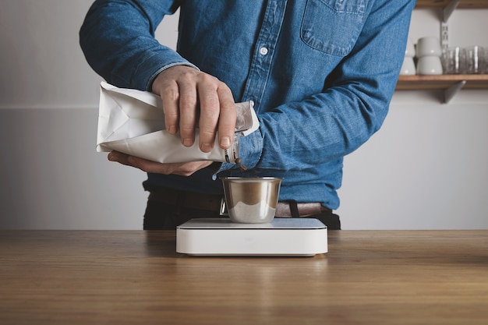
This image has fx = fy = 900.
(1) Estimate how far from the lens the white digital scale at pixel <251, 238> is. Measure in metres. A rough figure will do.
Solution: The camera is 1.02 m from the white digital scale at pixel <251, 238>.
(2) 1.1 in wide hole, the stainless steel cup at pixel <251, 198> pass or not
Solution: No.
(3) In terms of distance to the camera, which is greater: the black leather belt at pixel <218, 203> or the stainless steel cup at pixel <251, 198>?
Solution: The black leather belt is the farther one.
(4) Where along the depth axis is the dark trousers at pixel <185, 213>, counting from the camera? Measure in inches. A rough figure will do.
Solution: 54 in.
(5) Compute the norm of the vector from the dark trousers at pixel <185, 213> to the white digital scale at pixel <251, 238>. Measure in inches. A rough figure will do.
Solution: Approximately 14 in.
